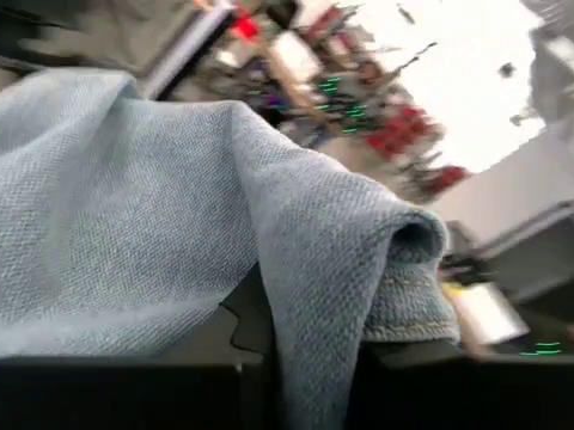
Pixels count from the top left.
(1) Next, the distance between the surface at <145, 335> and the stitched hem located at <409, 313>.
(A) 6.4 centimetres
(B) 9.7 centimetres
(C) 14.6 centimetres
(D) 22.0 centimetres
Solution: A
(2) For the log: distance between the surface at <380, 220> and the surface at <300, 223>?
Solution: 1.6 centimetres
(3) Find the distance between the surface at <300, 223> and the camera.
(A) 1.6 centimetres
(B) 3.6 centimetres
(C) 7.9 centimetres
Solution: C
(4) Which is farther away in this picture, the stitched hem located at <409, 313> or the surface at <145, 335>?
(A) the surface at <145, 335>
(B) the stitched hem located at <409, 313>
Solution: A
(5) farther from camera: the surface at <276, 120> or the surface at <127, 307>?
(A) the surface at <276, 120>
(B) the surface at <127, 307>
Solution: A
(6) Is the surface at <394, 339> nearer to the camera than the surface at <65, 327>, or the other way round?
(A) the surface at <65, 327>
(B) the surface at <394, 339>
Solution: B
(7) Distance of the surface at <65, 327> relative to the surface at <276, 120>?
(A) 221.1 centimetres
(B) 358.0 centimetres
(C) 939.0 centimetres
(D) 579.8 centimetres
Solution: B
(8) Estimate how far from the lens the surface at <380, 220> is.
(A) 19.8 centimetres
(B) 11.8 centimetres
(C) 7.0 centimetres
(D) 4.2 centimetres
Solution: C
